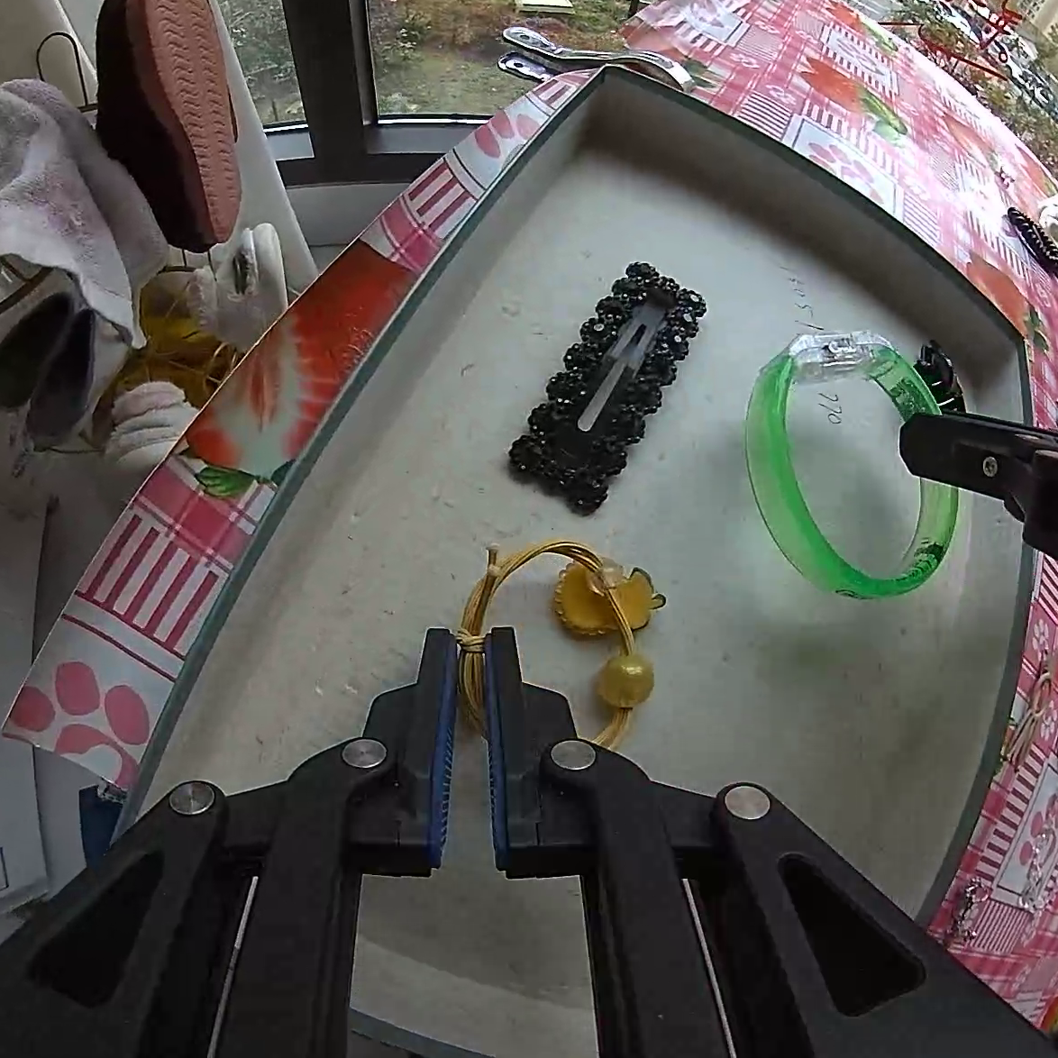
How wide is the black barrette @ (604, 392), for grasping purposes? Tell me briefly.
A gripper closing on the black barrette @ (604, 392) needs an opening of about 1.1 in.
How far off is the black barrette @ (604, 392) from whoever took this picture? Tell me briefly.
The range from the camera to the black barrette @ (604, 392) is 5.8 in.
